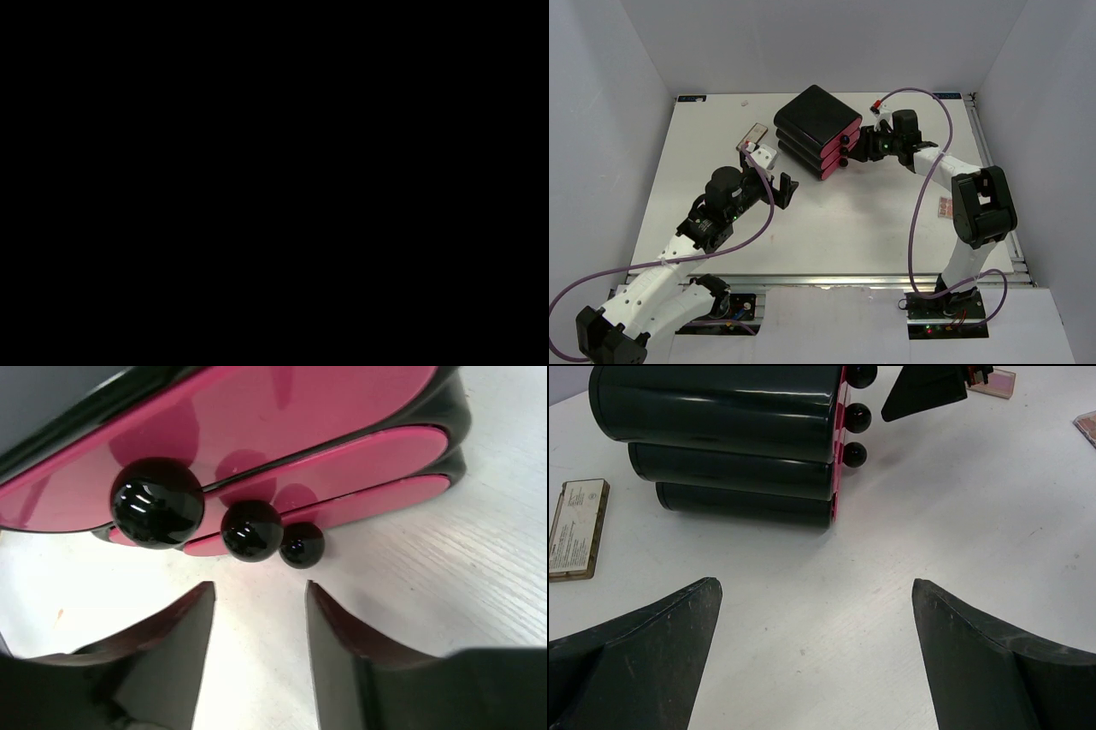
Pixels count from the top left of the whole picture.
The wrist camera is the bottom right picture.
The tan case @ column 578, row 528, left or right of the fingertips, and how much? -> left 11.2 inches
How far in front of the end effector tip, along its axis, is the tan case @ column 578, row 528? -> 7.4 inches
